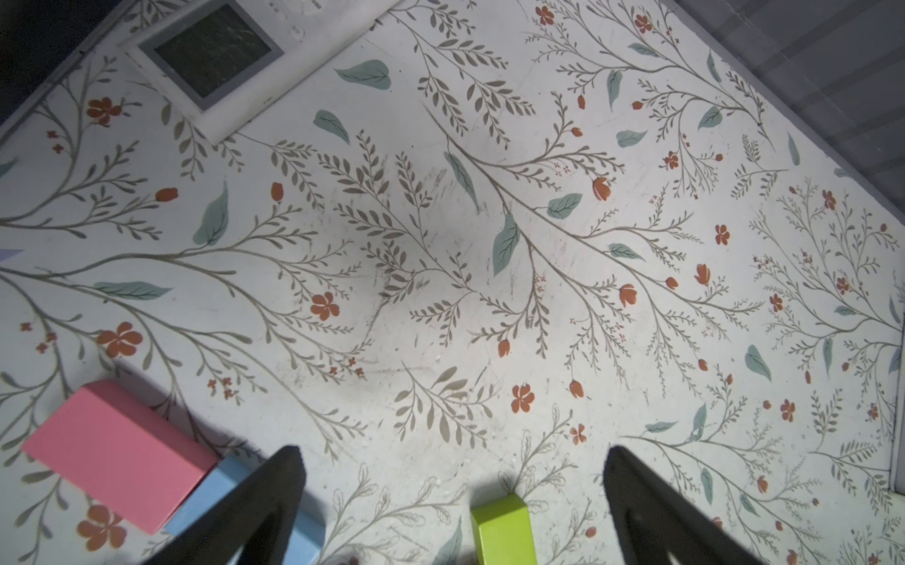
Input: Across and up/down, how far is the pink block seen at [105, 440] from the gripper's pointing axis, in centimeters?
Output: 14.4 centimeters to the left, then 2.6 centimeters down
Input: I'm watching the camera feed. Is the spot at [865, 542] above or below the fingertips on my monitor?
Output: Below
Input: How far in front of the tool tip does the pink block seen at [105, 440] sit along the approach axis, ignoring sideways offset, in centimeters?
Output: About 2.7 centimeters
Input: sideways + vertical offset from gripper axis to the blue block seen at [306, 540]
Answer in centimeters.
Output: 6.7 centimeters to the left, then 7.7 centimeters down
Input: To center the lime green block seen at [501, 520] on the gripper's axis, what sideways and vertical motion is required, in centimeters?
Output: 2.6 centimeters to the right, then 9.6 centimeters down
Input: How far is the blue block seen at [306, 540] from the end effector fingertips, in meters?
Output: About 0.104 meters
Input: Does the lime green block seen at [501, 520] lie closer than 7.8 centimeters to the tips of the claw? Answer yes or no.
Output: No
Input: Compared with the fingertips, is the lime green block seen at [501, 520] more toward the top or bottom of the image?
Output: Bottom
